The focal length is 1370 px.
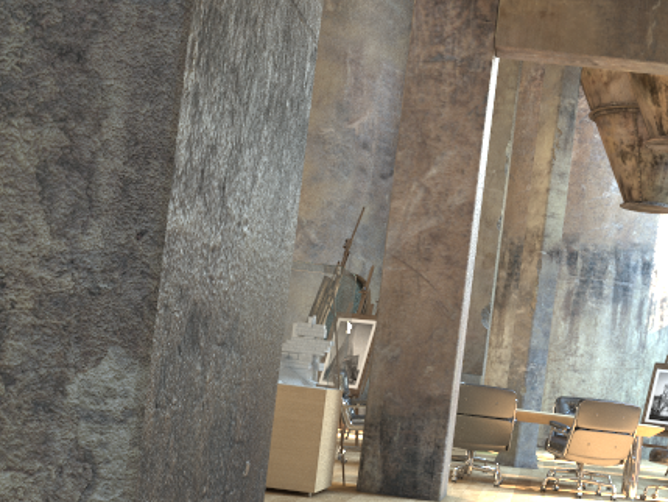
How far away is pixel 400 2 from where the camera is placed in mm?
24949

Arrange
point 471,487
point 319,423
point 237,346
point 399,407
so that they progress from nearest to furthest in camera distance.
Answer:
point 237,346
point 319,423
point 399,407
point 471,487

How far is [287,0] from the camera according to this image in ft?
10.0

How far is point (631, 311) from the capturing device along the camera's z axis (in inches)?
908

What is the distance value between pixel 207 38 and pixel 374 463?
7.67m

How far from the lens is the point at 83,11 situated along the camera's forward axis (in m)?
2.36

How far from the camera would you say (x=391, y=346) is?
994 centimetres

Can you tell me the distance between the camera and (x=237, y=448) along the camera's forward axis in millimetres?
2999

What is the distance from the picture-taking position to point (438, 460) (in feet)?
32.2

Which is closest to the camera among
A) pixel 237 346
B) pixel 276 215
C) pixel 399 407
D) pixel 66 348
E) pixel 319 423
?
pixel 66 348

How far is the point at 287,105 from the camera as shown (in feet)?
10.4

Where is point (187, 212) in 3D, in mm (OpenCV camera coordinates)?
(-252, -63, 2429)

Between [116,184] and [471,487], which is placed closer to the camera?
[116,184]

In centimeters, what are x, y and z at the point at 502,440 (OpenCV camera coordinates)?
(149, 167, 1195)

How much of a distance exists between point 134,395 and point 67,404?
4.5 inches

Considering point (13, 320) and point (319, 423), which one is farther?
point (319, 423)

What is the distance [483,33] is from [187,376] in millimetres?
7885

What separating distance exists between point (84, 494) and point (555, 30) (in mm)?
8226

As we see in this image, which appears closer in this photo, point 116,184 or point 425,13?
point 116,184

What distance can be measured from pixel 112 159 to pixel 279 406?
6866 millimetres

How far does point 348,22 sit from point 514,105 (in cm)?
794

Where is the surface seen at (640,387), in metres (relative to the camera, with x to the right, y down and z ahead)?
(5.25, 2.32, 23.04)

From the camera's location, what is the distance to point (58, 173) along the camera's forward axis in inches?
92.1
